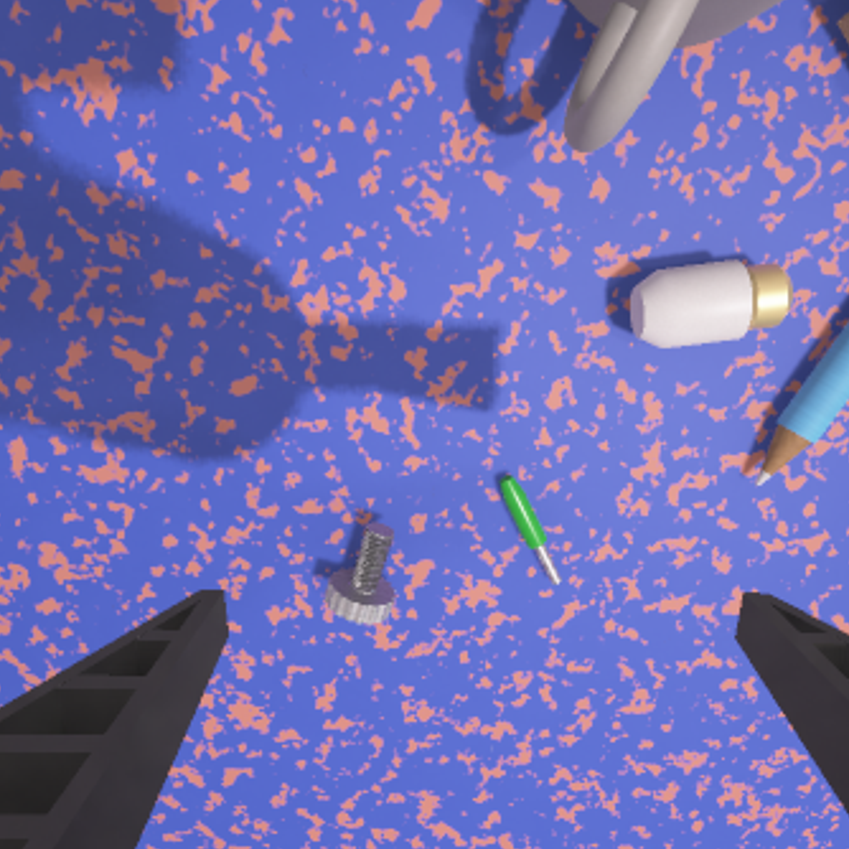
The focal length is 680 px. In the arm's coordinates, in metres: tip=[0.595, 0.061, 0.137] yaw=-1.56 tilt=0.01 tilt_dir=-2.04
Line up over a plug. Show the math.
Plug: pixel (527, 524)
Going straight down, the gripper lands at: (457, 440)
Error right in the picture ≈ 0.025 m
Error up in the picture ≈ -0.028 m
Picture right, in the arm's axes = (cos(yaw), sin(yaw)) = (cos(-1.56), sin(-1.56)) = (0.011, -1.000)
Picture up, in the arm's axes = (-sin(yaw), cos(yaw)) = (1.000, 0.011)
Move = error right × picture right + error up × picture up = 0.025 × (0.011, -1.000) + (-0.028) × (1.000, 0.011) = (-0.028, -0.025) m
Target = tip + move = (0.595, 0.061) + (-0.028, -0.025) = (0.567, 0.036) m
Distance to move = √((-0.028)² + (-0.025)²) = 0.038 m
Lined up to begin with (within 0.02 m)? 0.038 ≥ 0.02, so no
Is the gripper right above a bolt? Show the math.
Bolt: pixel (364, 585)
Going straight down, the gripper lands at: (457, 440)
Error right in the picture ≈ -0.032 m
Error up in the picture ≈ -0.047 m
Picture right, in the arm's axes = (cos(yaw), sin(yaw)) = (cos(-1.56), sin(-1.56)) = (0.011, -1.000)
Picture up, in the arm's axes = (-sin(yaw), cos(yaw)) = (1.000, 0.011)
Move = error right × picture right + error up × picture up = -0.032 × (0.011, -1.000) + (-0.047) × (1.000, 0.011) = (-0.047, 0.031) m
Target = tip + move = (0.595, 0.061) + (-0.047, 0.031) = (0.548, 0.092) m
Distance to move = √((-0.047)² + 0.031²) = 0.056 m
Lined up (within 0.02 m)? 0.056 ≥ 0.02, so no
